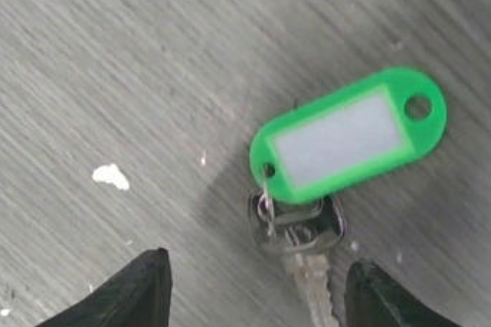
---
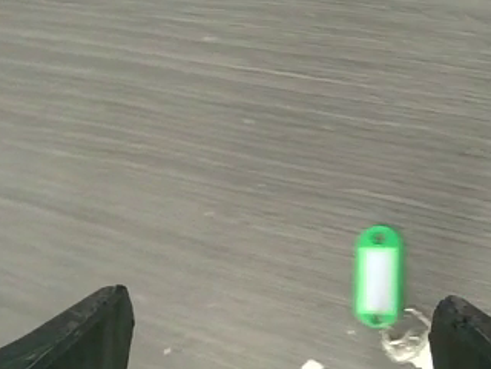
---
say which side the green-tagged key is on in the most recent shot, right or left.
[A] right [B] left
A
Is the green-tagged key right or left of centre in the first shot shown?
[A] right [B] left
A
